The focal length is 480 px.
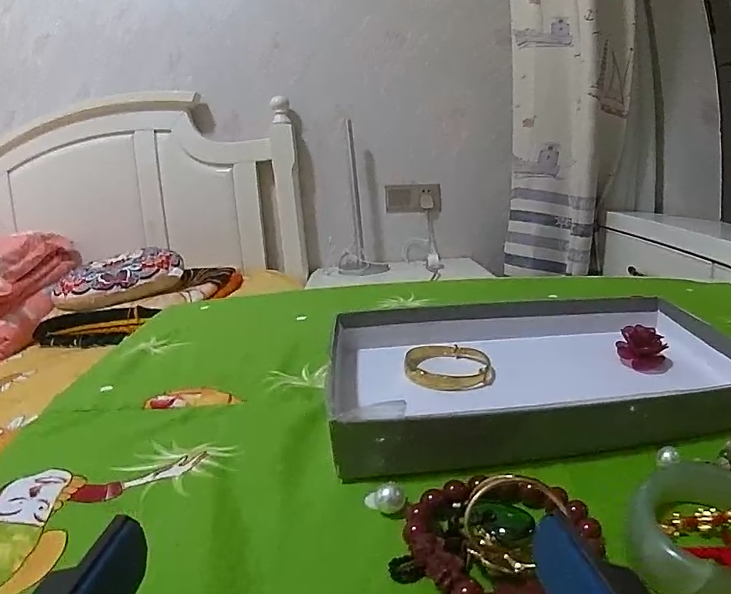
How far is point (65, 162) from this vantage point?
1415mm

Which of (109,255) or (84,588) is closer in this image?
(84,588)

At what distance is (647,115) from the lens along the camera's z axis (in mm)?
967

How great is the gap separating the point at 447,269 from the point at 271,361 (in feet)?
3.573

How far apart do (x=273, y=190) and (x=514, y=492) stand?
1.408 metres

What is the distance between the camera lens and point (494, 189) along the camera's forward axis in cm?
152.9

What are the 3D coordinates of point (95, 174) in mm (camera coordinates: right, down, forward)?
(-902, -457, 1437)

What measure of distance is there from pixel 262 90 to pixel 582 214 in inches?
40.38

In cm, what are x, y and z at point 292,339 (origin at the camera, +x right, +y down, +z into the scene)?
(-6.4, 3.7, 42.3)

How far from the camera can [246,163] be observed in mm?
1452

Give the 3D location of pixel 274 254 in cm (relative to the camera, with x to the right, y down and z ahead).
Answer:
(-29.0, -14.2, 154.2)

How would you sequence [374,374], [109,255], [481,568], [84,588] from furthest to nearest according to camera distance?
[109,255] > [374,374] > [481,568] > [84,588]

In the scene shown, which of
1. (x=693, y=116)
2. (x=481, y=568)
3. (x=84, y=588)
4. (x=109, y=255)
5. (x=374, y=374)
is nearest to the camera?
(x=84, y=588)

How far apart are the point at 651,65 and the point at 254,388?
1.198 metres

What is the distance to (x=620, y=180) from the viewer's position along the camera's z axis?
1005mm

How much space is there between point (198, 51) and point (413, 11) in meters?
0.702

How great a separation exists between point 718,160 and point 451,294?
1034 millimetres

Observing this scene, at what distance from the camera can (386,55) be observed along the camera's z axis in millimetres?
1420

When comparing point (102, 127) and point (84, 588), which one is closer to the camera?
point (84, 588)

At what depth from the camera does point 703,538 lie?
5.88 inches

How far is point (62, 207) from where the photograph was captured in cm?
145.6

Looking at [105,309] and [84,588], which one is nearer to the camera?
[84,588]

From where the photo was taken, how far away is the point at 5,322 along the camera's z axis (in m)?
1.057
